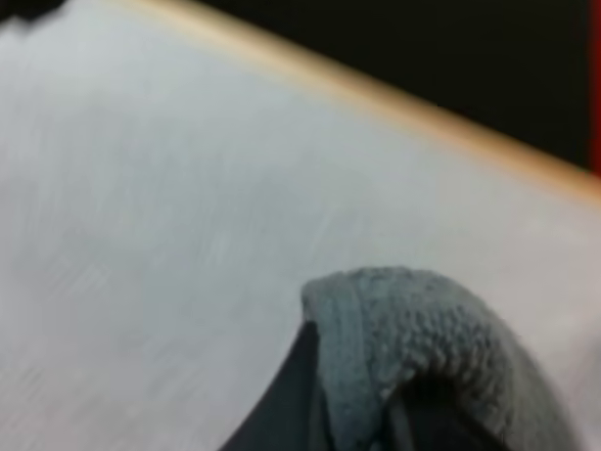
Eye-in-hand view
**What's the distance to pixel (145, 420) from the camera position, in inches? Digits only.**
15.9

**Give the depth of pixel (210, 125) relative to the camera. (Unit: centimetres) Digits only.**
58.8

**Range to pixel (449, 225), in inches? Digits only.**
20.9

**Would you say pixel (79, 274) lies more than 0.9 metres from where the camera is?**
no

